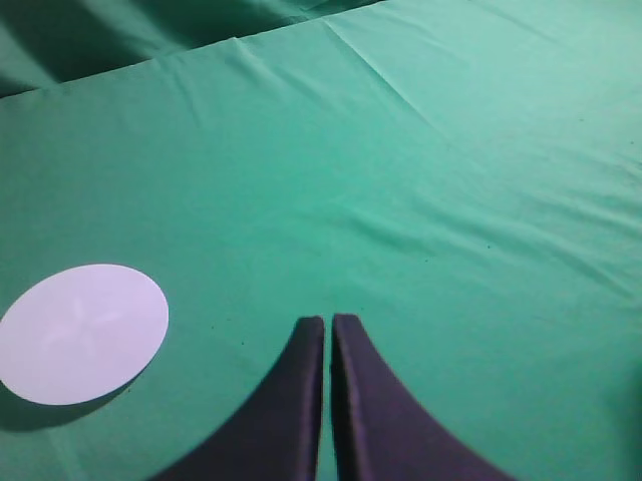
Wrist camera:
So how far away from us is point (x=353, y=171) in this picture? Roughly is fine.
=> 49 centimetres
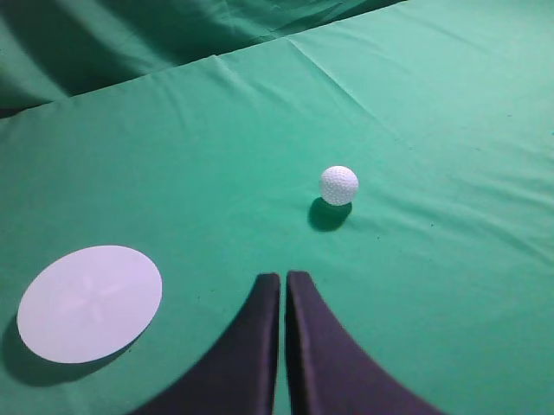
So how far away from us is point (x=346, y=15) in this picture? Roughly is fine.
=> 82 centimetres
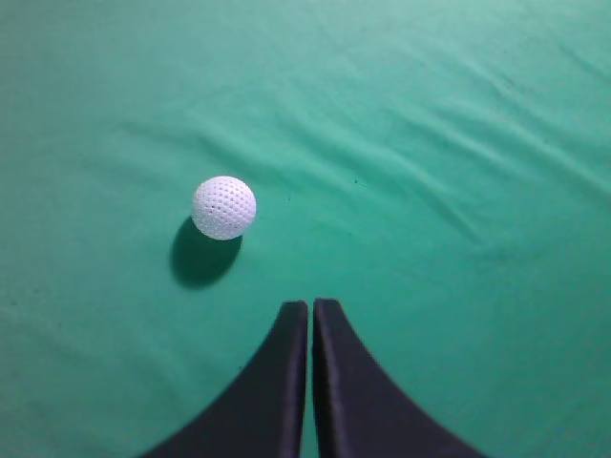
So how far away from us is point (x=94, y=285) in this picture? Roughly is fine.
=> 28 centimetres
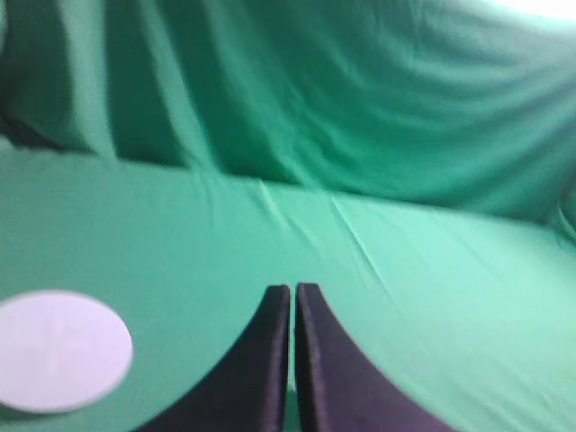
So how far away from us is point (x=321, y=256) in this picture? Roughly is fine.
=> 62 centimetres
